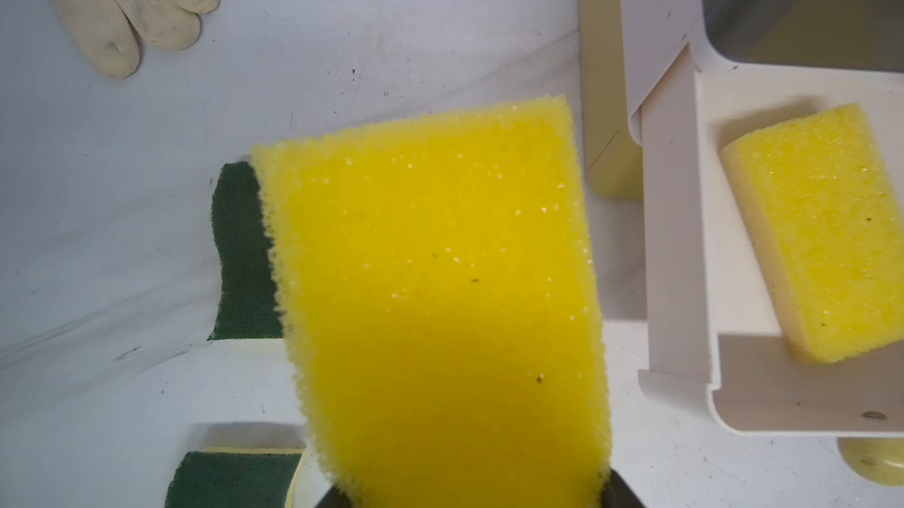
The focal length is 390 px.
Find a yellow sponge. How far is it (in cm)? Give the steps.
Position in the image: (427, 226)
Endpoints: (301, 401), (603, 355)
Size in pixels = √((603 − 301)² + (401 − 355)²) = 305 px
True size ≈ 6.4 cm
Depth = focal length × true size ÷ size in pixels = 390 × 6.4 ÷ 305 = 8.2 cm
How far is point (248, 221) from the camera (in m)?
0.257
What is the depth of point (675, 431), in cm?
27.3
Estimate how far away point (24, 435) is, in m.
0.246
